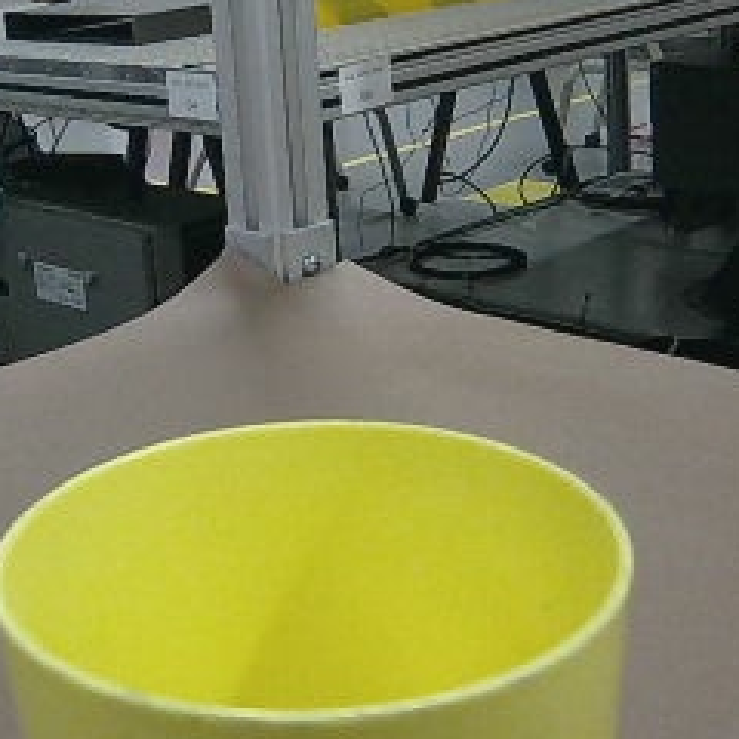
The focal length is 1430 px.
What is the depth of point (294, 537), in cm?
22.4
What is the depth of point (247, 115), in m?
0.575
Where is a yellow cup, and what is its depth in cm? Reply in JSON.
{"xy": [315, 651], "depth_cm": 22.5}
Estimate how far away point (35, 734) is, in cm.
16.8
